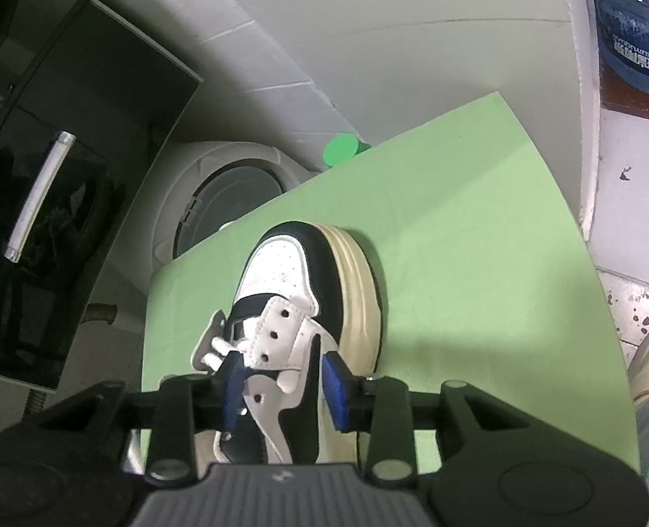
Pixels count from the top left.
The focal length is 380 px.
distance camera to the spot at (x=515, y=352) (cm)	20.6
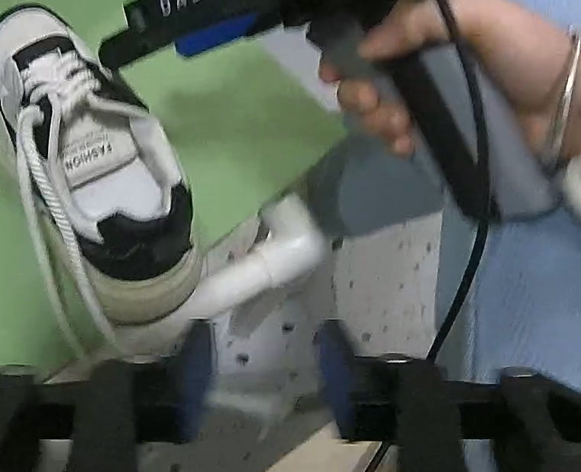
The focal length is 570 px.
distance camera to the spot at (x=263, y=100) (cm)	47.8
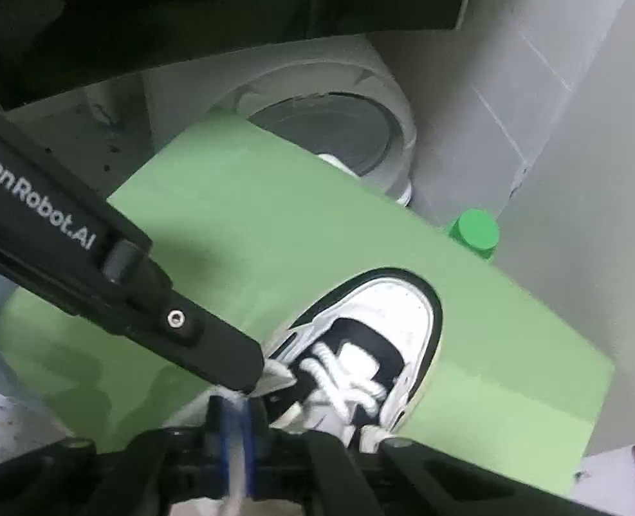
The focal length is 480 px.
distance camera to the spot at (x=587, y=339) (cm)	39.5
